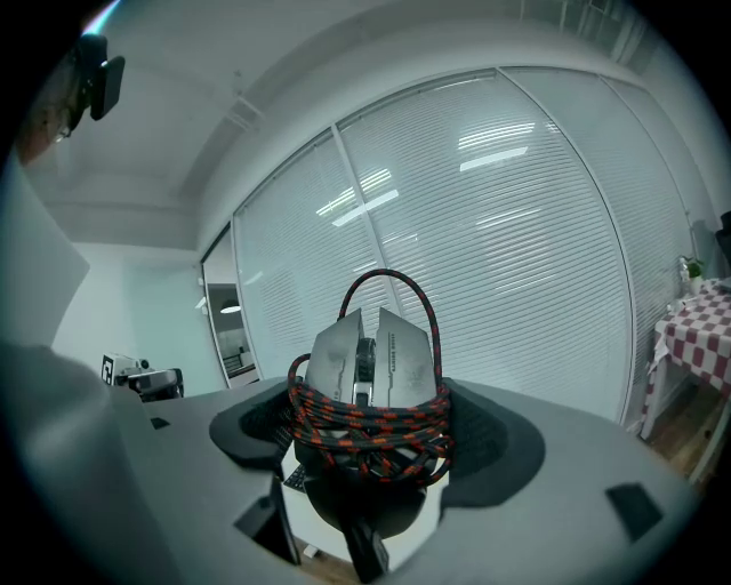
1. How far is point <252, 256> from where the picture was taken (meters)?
1.172 meters.
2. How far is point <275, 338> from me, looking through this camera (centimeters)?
108.7 centimeters.
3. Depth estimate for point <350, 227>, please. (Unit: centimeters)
87.0 centimeters.
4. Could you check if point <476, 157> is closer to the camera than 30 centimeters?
No.
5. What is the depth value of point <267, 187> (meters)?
1.125 meters.
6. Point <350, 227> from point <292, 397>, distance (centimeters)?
88.4 centimeters.
